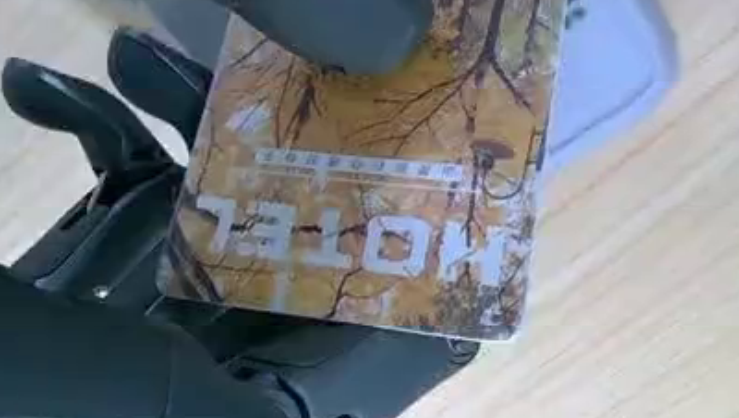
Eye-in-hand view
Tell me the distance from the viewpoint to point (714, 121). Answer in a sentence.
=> It's about 209mm away.
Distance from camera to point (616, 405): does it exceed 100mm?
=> Yes
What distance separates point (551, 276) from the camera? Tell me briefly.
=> About 231mm from the camera.
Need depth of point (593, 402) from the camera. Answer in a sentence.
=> The depth is 259mm.
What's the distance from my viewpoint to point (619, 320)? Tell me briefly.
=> Around 242mm.
